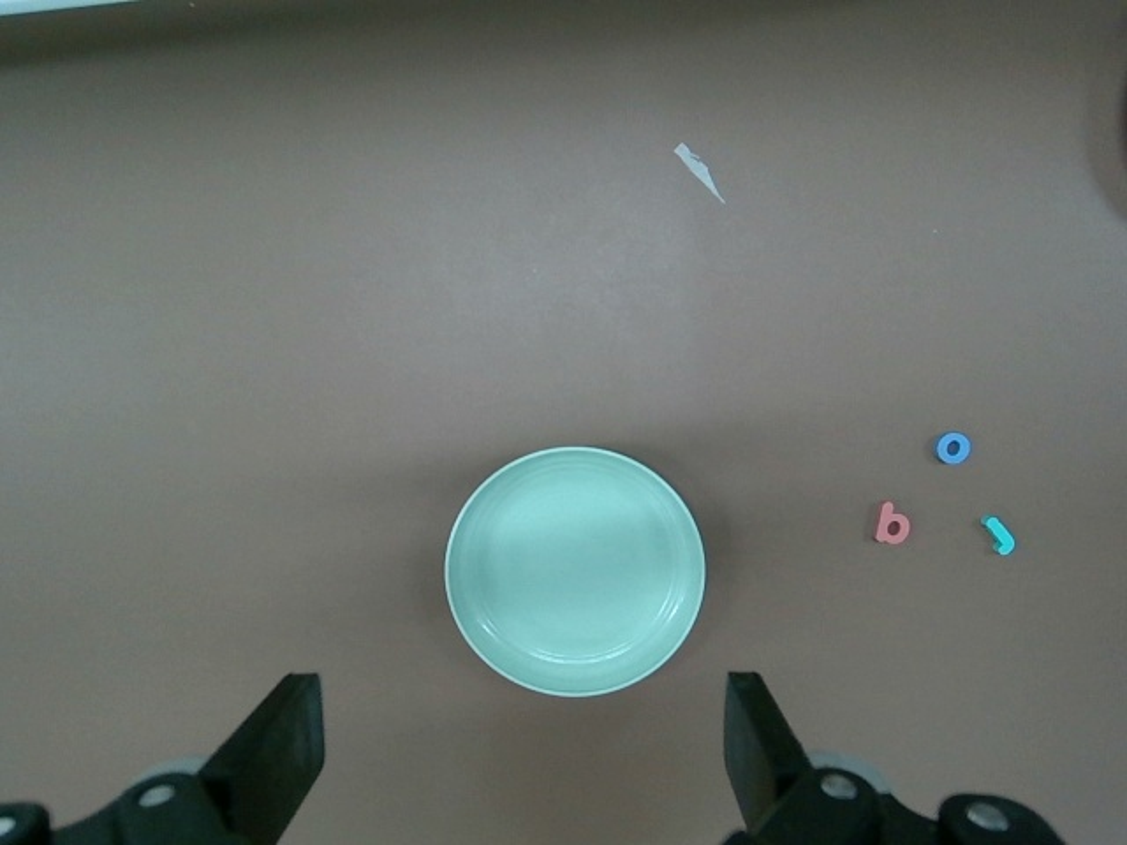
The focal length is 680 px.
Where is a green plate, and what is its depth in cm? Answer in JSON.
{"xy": [573, 553], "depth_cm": 53.8}
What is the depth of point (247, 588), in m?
0.548
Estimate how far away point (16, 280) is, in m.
0.520
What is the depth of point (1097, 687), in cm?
55.4
